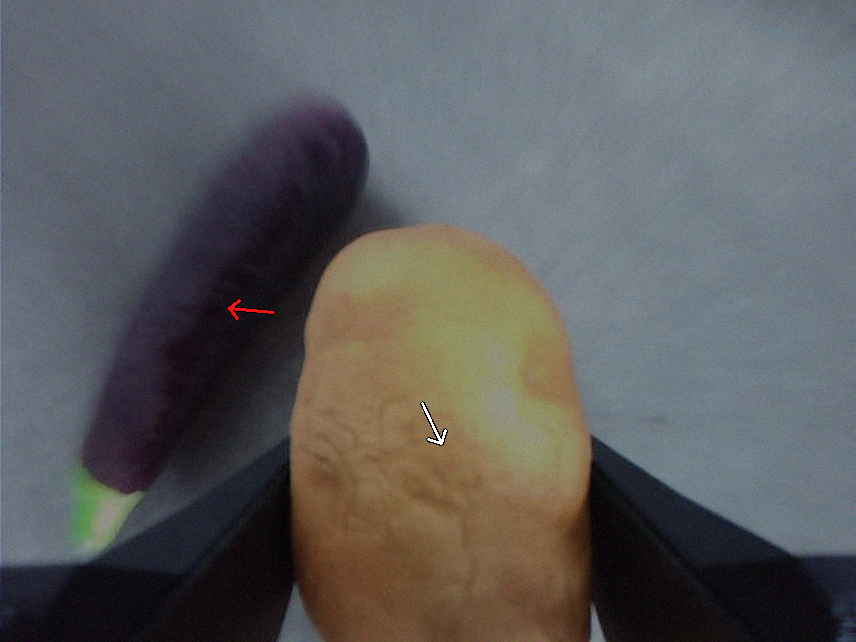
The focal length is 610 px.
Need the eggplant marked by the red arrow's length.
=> 14.7 cm
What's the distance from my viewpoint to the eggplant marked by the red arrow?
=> 20.0 cm
